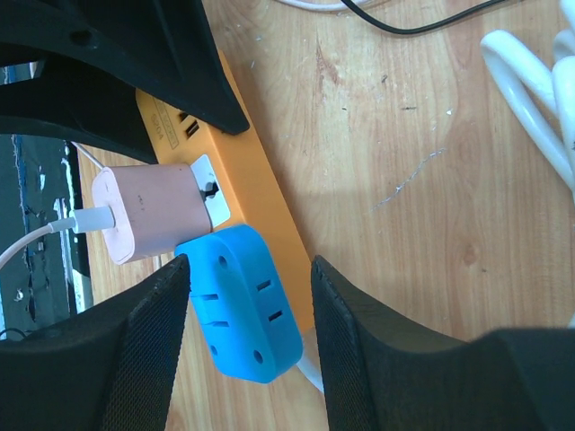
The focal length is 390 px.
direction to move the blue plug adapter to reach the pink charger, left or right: left
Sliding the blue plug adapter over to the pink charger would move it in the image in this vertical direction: up.
